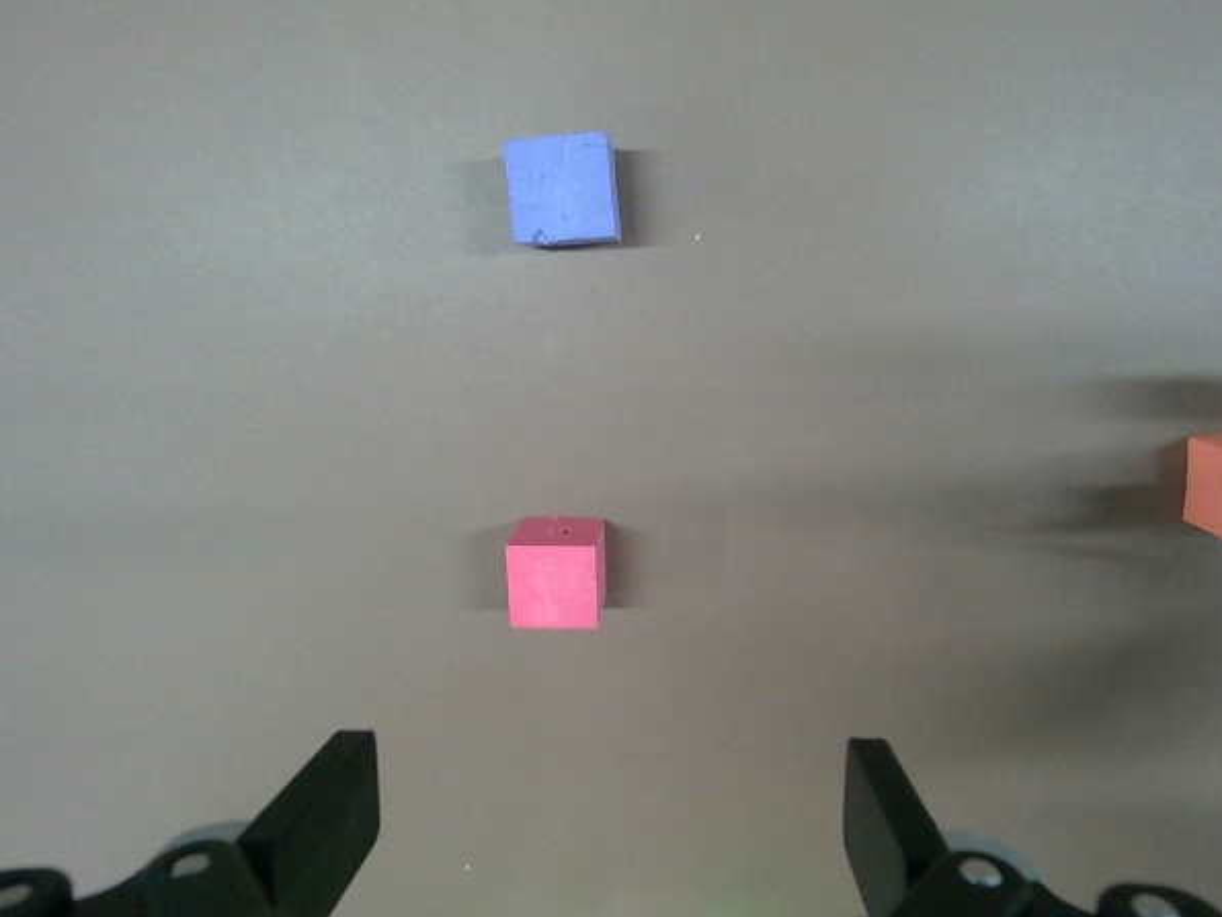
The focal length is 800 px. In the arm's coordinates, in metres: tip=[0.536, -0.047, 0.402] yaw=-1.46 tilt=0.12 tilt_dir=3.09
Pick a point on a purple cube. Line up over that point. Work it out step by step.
Purple cube: pixel (564, 187)
Spot straight below the gripper: (659, 449)
Error right in the image ≈ -0.050 m
Error up in the image ≈ 0.169 m
Image right, in the arm's axes = (cos(yaw), sin(yaw)) = (cos(-1.46), sin(-1.46)) = (0.111, -0.994)
Image up, in the arm's axes = (-sin(yaw), cos(yaw)) = (0.994, 0.111)
Move = error right × image right + error up × image up = -0.050 × (0.111, -0.994) + 0.169 × (0.994, 0.111) = (0.162, 0.068) m
Goal = tip + move = (0.536, -0.047) + (0.162, 0.068) = (0.698, 0.021) m
Distance to move = √(0.162² + 0.068²) = 0.176 m
Already lined up (within 0.02 m)? 0.176 ≥ 0.02, so no
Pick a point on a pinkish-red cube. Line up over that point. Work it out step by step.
Pinkish-red cube: pixel (556, 571)
Spot straight below the gripper: (659, 449)
Error right in the image ≈ -0.068 m
Error up in the image ≈ -0.070 m
Image right, in the arm's axes = (cos(yaw), sin(yaw)) = (cos(-1.46), sin(-1.46)) = (0.111, -0.994)
Image up, in the arm's axes = (-sin(yaw), cos(yaw)) = (0.994, 0.111)
Move = error right × image right + error up × image up = -0.068 × (0.111, -0.994) + (-0.070) × (0.994, 0.111) = (-0.077, 0.060) m
Goal = tip + move = (0.536, -0.047) + (-0.077, 0.060) = (0.459, 0.013) m
Distance to move = √((-0.077)² + 0.060²) = 0.098 m
Already lined up (within 0.02 m)? 0.098 ≥ 0.02, so no
